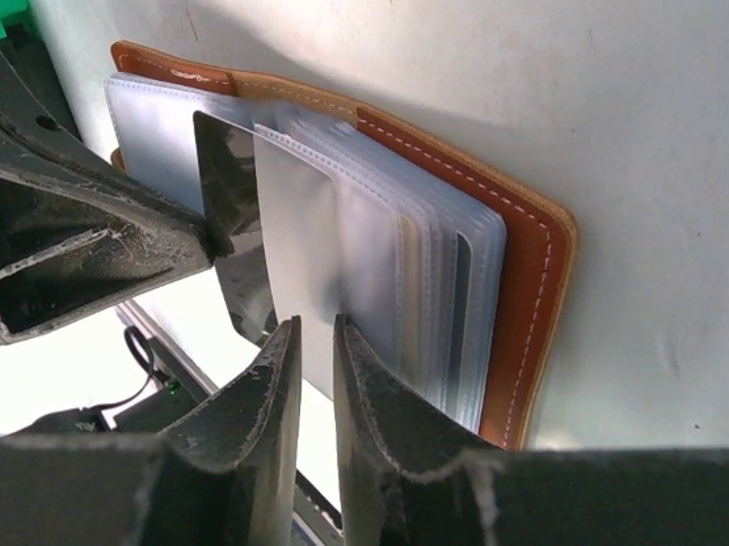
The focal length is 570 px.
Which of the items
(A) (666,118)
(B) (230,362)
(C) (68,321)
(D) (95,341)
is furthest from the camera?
(D) (95,341)

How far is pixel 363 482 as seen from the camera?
6.6cm

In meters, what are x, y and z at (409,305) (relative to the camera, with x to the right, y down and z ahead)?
(0.009, 0.007, 0.117)

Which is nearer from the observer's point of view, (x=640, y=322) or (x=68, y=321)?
(x=640, y=322)

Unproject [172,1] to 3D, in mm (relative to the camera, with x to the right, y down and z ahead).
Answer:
(-63, -89, 180)

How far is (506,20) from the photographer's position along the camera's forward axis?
88mm

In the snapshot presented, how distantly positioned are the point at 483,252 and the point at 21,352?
726 mm

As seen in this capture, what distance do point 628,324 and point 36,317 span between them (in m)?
0.182

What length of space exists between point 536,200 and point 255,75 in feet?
0.288

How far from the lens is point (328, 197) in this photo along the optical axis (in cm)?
13.0

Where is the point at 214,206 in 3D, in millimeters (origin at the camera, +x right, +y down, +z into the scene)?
(-45, -20, 167)

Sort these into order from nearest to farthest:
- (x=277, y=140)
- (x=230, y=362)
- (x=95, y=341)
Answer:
(x=277, y=140) < (x=230, y=362) < (x=95, y=341)

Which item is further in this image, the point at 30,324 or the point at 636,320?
the point at 30,324

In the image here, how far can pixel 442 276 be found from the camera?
0.350 ft

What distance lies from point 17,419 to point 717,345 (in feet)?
2.585

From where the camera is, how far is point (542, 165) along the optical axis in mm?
95

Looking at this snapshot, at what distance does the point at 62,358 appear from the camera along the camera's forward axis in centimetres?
69.9

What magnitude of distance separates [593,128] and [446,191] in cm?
3.0

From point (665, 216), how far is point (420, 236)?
40mm

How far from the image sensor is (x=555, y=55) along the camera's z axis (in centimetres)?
8.4

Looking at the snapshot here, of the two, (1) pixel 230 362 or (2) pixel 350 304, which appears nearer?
(2) pixel 350 304

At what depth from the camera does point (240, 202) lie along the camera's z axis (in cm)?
15.7

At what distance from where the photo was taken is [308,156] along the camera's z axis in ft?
0.421
